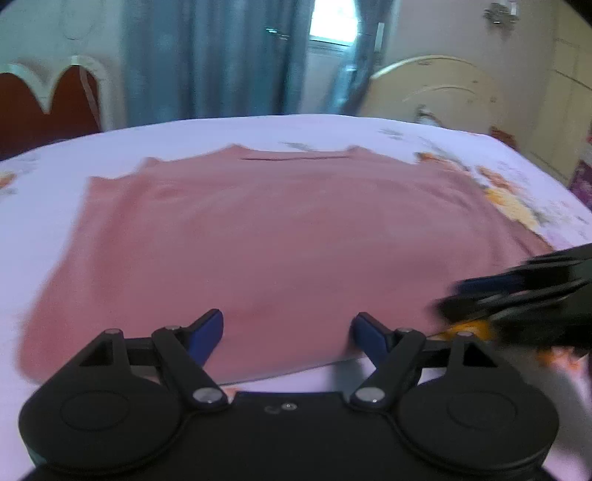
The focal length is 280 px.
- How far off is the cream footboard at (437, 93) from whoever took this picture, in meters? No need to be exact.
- about 1.30 m
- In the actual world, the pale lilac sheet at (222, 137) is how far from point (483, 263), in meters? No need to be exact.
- about 0.38 m
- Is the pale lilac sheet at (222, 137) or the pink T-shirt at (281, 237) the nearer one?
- the pink T-shirt
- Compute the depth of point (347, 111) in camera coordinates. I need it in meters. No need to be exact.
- about 1.24 m
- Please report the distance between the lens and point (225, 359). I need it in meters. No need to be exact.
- about 0.14 m
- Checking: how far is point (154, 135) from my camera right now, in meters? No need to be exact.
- about 0.38 m
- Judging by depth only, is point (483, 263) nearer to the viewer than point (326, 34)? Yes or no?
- yes
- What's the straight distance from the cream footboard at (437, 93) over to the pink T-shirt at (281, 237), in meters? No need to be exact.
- about 1.71 m
